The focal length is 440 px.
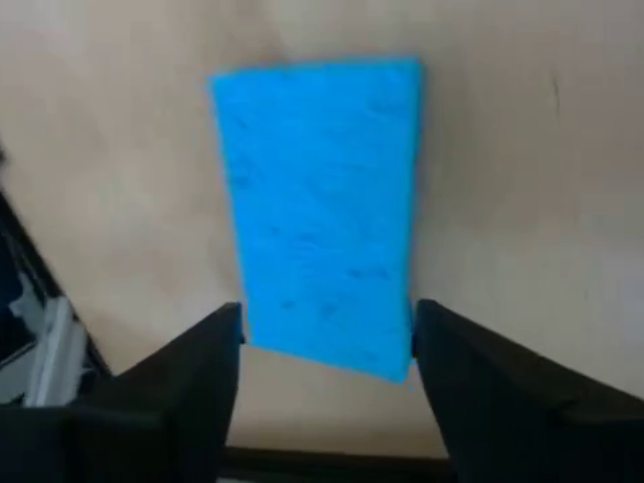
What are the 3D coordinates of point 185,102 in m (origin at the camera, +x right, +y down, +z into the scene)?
(-0.050, -0.051, 0.154)

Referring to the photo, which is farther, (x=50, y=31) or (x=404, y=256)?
(x=50, y=31)

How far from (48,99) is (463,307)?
0.19 m

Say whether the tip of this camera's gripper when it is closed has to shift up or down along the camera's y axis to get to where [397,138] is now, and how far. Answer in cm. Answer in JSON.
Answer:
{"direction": "up", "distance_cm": 4.6}

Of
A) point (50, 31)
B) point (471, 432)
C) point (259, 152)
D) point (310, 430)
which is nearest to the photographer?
point (471, 432)

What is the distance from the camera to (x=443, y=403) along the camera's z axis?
3.60 inches

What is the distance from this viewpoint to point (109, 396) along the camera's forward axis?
0.190 ft

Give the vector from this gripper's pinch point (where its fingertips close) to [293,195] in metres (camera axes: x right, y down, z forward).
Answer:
(-0.010, -0.033, 0.025)

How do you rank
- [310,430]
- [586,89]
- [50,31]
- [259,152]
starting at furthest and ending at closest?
[310,430], [50,31], [259,152], [586,89]

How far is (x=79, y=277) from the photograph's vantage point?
228 mm

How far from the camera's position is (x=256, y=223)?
0.470 ft

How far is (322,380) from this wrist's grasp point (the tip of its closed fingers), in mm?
83

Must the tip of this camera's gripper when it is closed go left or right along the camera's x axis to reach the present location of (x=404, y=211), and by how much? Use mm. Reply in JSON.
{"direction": "right", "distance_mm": 22}

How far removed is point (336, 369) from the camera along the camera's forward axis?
0.583 feet

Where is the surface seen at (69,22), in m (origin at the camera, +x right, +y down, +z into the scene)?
(-0.099, -0.086, 0.160)

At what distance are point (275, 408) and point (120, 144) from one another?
5.48 inches

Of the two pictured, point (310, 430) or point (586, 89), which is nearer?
point (586, 89)

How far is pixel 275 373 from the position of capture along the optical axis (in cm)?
19.4

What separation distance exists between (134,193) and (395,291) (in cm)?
12.1

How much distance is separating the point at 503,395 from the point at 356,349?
0.08 metres

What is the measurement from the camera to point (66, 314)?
0.24 m

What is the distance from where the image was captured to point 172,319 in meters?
0.21

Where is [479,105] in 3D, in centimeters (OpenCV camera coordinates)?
(4.1, -3.6, 11.8)

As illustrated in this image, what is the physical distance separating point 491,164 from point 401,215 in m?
0.03

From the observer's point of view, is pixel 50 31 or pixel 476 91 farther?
pixel 50 31

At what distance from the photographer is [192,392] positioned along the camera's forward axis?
6.5cm

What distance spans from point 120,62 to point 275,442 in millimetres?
187
